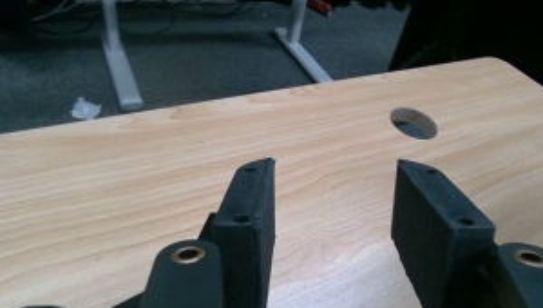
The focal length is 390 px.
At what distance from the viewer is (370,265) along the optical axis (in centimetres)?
25.7

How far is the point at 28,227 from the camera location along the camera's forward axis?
0.241 meters

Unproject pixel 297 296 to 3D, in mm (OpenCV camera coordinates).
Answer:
(16, 86, 234)

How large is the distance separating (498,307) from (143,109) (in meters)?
1.330

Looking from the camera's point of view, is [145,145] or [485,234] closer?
[485,234]

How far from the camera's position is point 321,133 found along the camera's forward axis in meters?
0.352

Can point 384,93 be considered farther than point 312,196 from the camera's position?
Yes

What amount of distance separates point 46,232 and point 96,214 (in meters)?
0.029

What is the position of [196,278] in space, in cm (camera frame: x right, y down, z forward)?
(-1.2, 2.0, 6.2)

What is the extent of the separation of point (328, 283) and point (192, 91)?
1254mm

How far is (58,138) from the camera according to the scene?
29.8cm

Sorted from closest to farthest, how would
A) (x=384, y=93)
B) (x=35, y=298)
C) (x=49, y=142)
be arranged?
(x=35, y=298) → (x=49, y=142) → (x=384, y=93)

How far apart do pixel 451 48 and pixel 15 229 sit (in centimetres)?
141.2

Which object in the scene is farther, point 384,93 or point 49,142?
point 384,93

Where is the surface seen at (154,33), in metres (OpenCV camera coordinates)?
(-0.476, -0.494, 1.673)

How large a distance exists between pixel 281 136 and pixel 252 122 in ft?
0.097

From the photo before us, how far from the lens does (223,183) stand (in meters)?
0.290

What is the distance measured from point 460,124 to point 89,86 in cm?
125.5

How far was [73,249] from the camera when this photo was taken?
23.5 cm

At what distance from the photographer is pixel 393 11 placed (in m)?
2.352

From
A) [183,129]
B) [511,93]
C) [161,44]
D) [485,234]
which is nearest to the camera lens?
[485,234]

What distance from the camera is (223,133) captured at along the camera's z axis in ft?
1.087

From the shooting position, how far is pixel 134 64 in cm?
148.4
